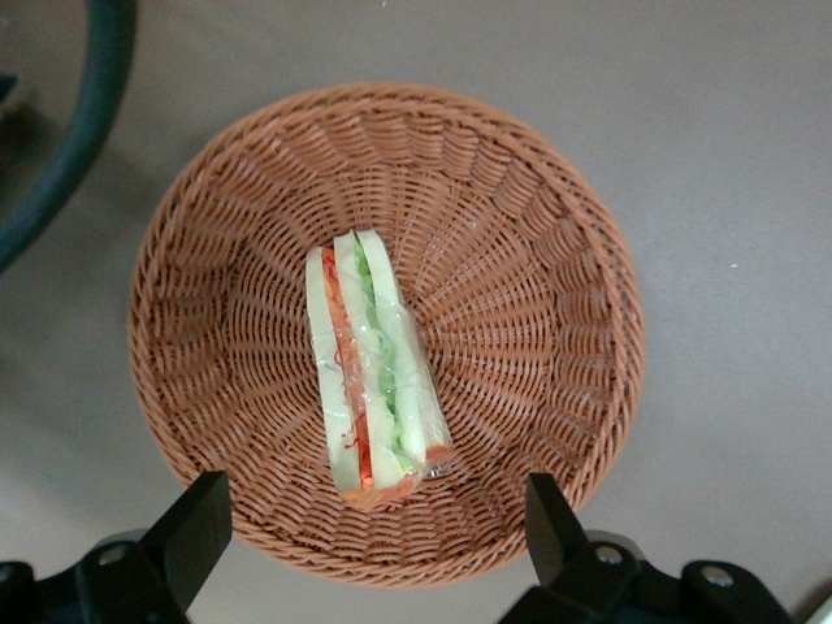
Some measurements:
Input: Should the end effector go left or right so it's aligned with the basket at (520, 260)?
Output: Right
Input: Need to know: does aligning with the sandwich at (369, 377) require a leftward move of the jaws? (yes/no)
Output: Yes
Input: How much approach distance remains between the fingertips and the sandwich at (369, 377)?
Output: 3.3 inches
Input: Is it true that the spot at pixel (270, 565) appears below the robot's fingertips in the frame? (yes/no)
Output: Yes
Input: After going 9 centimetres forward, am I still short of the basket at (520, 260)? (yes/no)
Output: Yes
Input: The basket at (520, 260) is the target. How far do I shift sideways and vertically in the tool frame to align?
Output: Right 2.9 inches; up 2.5 inches
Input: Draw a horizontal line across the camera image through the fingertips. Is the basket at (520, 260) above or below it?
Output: Above
